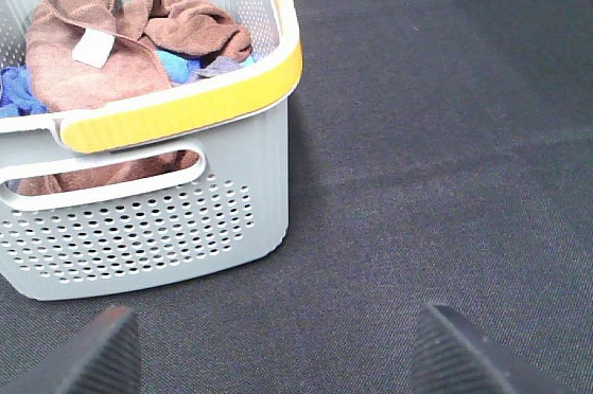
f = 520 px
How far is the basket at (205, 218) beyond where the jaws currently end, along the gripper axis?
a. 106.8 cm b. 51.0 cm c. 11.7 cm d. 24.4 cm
d
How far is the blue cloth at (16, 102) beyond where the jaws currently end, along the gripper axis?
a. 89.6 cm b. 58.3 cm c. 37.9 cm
c
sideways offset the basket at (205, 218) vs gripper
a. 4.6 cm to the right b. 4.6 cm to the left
b
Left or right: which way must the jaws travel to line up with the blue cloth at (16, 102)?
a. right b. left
b
